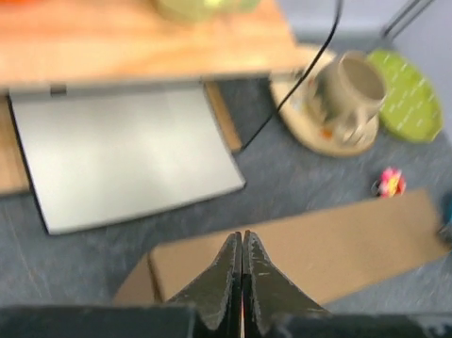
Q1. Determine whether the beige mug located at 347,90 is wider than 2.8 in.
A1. yes

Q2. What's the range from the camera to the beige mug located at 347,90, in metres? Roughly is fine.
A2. 0.49 m

